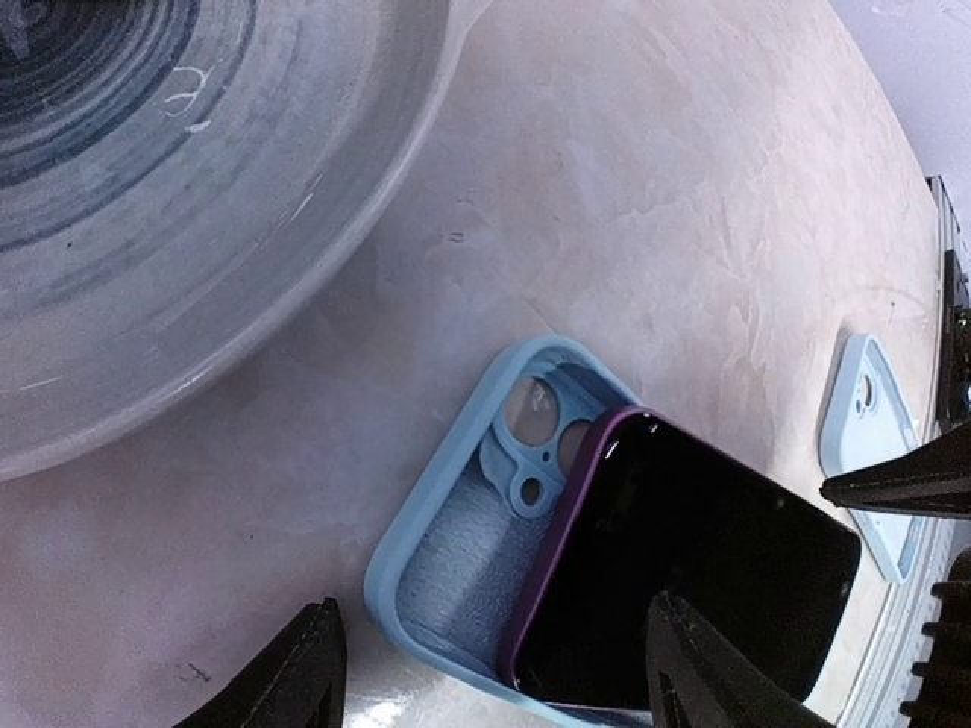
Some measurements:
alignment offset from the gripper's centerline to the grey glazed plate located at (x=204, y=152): left 5 cm and up 9 cm
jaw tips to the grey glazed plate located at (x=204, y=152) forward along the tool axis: 3 cm
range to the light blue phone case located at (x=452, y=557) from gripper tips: 2 cm
